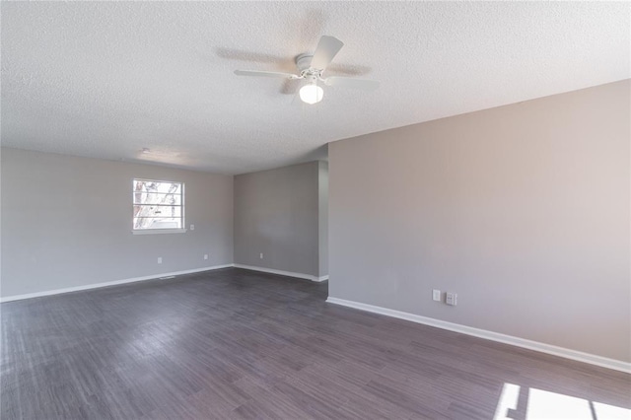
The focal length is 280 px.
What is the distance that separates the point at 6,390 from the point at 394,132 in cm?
437

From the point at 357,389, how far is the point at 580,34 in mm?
2846

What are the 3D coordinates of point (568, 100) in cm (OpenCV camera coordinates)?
(235, -102, 255)

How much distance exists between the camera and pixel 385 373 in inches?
89.6

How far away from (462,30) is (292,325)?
3.20 m

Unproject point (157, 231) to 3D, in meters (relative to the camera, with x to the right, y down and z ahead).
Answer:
(-3.50, 0.47, 6.08)

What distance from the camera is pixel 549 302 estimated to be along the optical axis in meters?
2.60

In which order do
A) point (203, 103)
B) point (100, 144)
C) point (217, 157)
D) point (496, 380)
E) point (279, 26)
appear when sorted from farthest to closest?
point (217, 157)
point (100, 144)
point (203, 103)
point (496, 380)
point (279, 26)

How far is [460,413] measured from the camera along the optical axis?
1813mm

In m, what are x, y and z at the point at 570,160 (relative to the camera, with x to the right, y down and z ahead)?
(2.35, -0.46, 2.54)

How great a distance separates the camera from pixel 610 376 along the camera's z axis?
2.23 m

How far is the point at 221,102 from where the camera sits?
9.05 feet

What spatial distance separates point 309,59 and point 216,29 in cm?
63

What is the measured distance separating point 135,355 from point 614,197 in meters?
4.52

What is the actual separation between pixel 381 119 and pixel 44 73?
10.2 feet

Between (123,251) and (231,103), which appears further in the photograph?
(123,251)

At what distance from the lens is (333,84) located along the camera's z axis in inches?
80.8

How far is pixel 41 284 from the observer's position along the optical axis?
464cm

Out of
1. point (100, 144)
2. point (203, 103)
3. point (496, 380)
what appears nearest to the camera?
point (496, 380)

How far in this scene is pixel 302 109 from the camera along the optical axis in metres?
2.98

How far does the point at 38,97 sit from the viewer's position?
2574 mm

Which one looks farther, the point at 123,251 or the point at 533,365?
the point at 123,251

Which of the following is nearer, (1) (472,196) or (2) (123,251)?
(1) (472,196)
